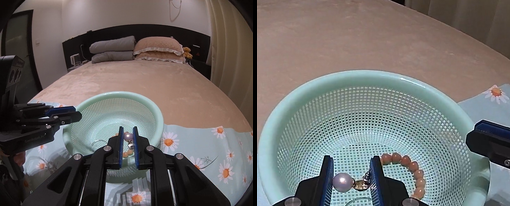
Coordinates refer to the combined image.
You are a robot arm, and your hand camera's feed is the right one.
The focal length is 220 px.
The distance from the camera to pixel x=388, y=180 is 0.098 meters.
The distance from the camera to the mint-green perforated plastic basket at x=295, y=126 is 0.207 meters.
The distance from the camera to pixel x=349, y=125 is 0.279 meters.
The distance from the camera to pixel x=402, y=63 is 0.447 meters.
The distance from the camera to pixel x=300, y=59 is 0.404 meters.
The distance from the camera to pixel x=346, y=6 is 0.769 meters.
